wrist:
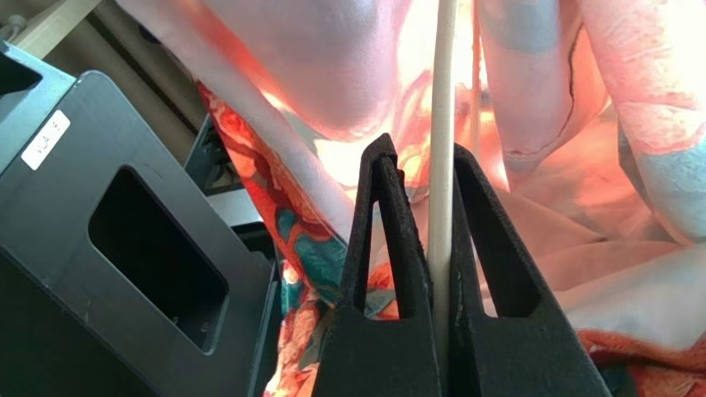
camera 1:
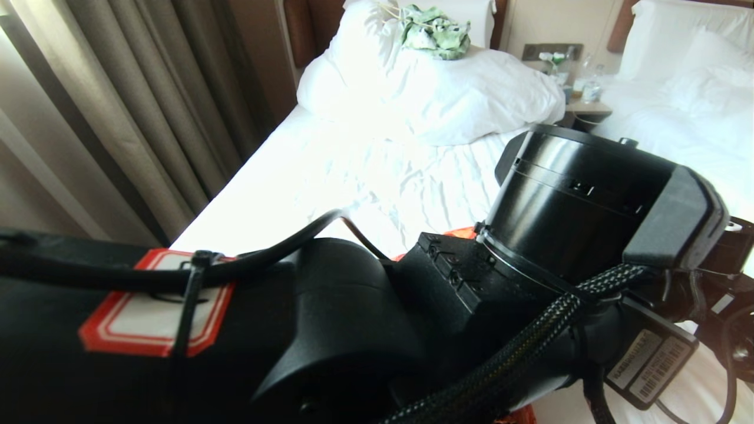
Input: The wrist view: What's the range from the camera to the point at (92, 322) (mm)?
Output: 309
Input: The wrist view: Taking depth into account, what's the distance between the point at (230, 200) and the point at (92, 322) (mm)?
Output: 291
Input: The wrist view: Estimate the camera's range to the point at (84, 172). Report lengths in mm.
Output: 323
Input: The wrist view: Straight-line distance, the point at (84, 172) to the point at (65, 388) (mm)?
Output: 137
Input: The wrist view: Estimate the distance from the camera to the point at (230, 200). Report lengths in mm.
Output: 591
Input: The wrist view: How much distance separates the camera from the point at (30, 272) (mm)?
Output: 277
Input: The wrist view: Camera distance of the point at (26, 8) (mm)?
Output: 1717
